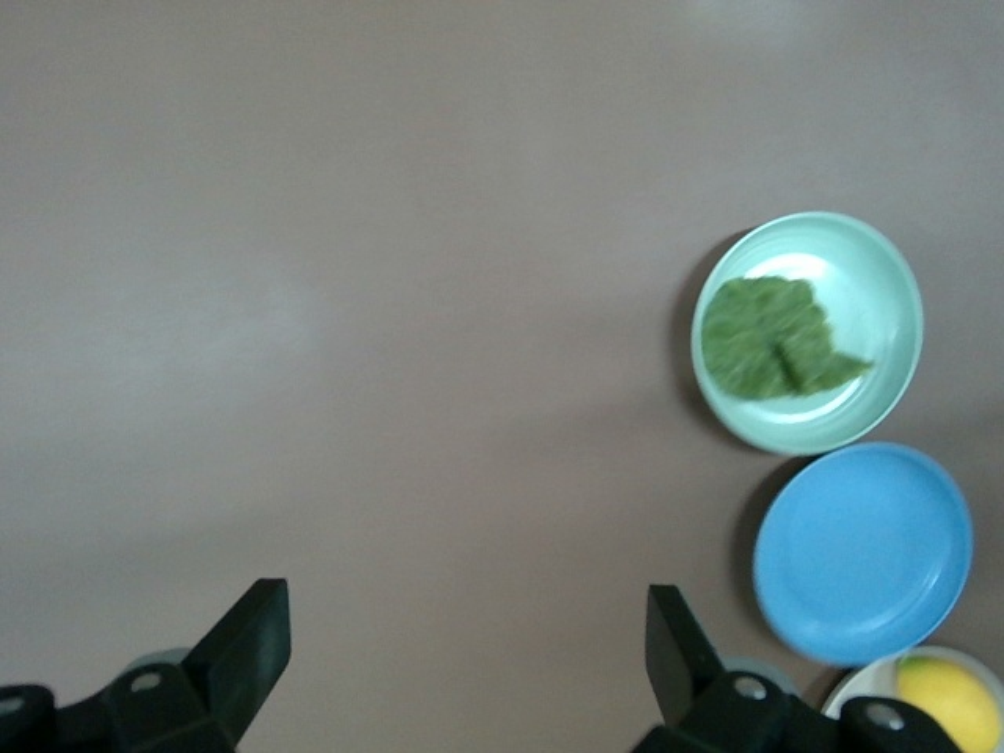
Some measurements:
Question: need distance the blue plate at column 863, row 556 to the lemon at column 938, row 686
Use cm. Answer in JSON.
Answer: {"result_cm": 12.1}

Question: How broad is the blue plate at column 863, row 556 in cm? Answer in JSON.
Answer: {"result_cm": 19.5}

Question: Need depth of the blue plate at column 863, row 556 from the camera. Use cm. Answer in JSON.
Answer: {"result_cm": 53.3}

